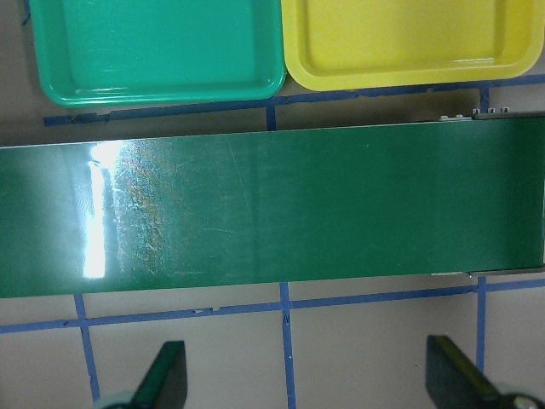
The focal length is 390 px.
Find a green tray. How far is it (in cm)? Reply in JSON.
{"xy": [112, 51], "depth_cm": 41.8}
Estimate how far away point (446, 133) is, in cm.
37.1
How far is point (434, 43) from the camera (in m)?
0.42
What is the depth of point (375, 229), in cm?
38.6
